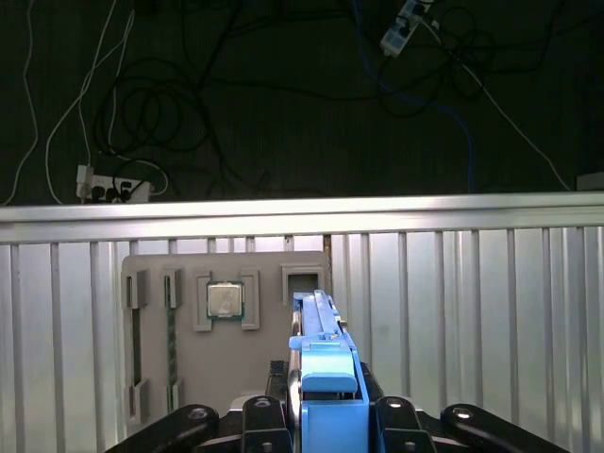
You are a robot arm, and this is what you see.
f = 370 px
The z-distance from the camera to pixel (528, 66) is 1255 millimetres.
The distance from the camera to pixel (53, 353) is 372 millimetres.
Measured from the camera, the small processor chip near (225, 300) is 362 millimetres away.
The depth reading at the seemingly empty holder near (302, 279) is 376 millimetres.
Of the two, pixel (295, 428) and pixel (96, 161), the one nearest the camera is pixel (295, 428).
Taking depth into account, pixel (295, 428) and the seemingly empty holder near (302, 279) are 260 millimetres apart.
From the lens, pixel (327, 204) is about 387 millimetres away.
